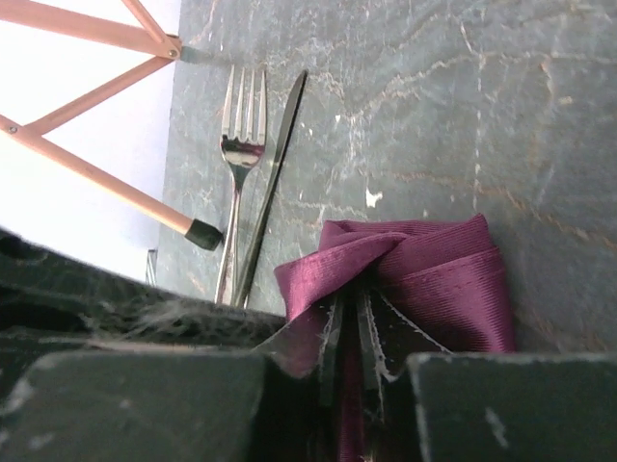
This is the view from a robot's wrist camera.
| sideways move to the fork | left 7.6 cm |
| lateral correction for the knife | left |
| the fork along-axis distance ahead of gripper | 14.4 cm |
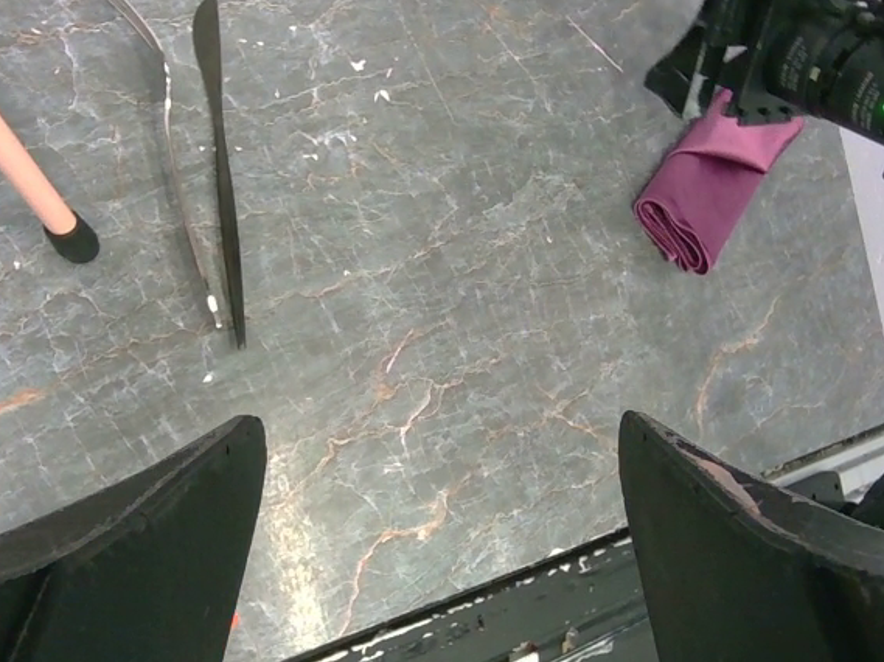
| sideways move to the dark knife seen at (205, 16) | left 13.8 cm |
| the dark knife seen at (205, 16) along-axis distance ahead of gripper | 31.9 cm |
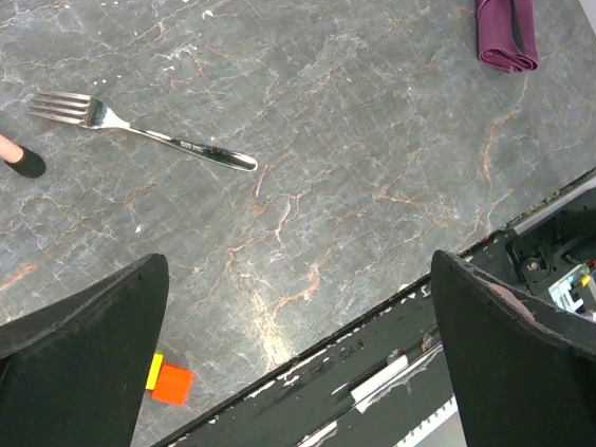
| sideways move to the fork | left 18.0 cm |
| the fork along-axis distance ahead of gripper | 21.9 cm |
